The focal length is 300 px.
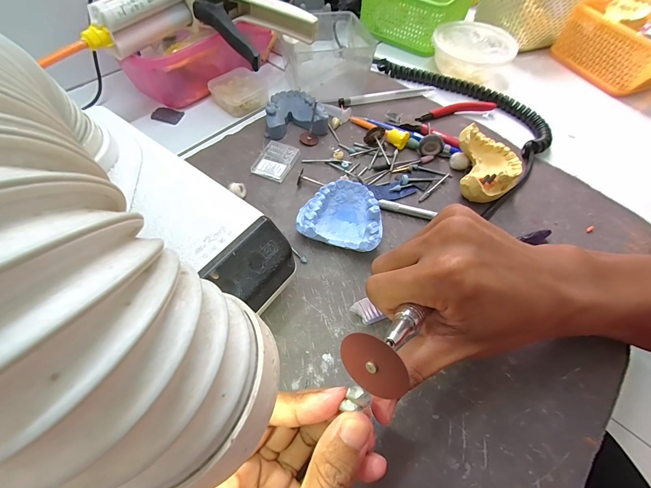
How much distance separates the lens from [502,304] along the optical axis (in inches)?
5.88

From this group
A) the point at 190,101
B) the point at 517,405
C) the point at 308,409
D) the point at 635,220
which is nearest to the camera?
the point at 308,409

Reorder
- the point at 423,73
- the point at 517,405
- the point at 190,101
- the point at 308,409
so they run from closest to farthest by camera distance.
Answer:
1. the point at 308,409
2. the point at 517,405
3. the point at 190,101
4. the point at 423,73

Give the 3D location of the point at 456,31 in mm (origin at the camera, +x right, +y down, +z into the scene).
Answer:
(175, -285, 407)

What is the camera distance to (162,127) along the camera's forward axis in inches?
13.27

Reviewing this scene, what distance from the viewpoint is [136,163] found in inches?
8.27

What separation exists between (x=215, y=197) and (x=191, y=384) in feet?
0.49

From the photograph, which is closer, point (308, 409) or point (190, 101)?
point (308, 409)

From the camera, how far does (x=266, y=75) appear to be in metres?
0.40

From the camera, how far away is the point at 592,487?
1.703 ft

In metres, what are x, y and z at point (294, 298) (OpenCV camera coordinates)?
(-0.024, 0.042, 0.235)

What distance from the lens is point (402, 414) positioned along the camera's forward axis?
197 mm

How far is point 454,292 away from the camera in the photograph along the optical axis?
144 mm

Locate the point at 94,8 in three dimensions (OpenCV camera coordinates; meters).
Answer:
(-0.192, -0.196, 0.253)

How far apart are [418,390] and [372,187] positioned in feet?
0.58

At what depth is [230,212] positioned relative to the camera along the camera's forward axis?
194mm

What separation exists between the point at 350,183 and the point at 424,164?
0.11 m

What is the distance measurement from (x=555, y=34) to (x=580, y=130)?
0.15 meters

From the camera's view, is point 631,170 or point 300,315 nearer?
point 300,315

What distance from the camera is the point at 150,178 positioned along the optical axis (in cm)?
20.6

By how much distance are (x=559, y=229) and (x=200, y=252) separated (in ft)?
1.02

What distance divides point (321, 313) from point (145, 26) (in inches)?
12.33

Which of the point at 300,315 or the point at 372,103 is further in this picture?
the point at 372,103
